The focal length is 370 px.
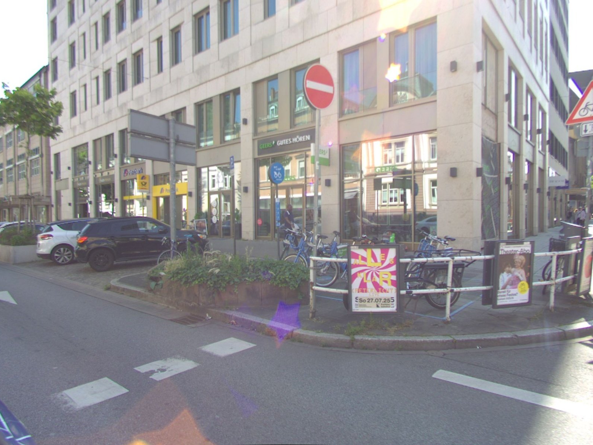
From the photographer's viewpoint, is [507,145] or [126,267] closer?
[126,267]

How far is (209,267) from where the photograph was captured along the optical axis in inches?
256

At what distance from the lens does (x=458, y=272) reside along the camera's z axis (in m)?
5.79

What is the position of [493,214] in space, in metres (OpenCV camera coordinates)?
(7.61, -0.28, 14.54)

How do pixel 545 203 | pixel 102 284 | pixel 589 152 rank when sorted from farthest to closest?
pixel 589 152, pixel 545 203, pixel 102 284

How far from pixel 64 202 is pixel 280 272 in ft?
120

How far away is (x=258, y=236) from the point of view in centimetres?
1844

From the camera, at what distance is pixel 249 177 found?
59.8ft

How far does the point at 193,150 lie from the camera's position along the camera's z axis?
10511mm

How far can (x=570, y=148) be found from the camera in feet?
143

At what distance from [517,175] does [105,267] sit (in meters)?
18.3

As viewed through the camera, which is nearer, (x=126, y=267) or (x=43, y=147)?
(x=126, y=267)

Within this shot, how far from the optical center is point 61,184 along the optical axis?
35.9 metres

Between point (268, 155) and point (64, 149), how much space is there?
2757 centimetres

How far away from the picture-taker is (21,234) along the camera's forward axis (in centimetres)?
1656

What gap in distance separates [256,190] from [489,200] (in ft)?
33.4

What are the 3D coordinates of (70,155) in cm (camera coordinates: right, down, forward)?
(-2123, -614, 3404)

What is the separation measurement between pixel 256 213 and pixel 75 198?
24679 mm

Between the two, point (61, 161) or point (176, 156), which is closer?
point (176, 156)

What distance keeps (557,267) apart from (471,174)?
6517mm

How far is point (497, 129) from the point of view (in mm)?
15089

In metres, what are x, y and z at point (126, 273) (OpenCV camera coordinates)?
(-5.12, 1.49, 10.97)

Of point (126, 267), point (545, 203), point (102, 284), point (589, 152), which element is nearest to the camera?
point (102, 284)
